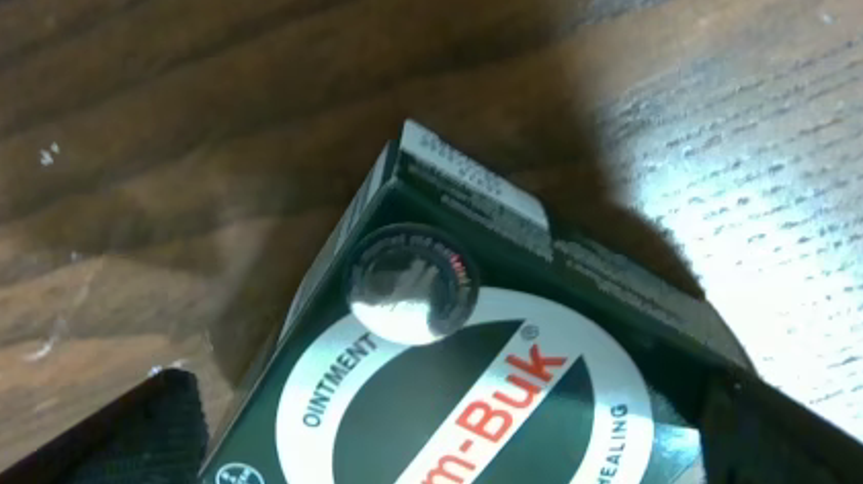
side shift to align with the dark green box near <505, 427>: right 1 cm
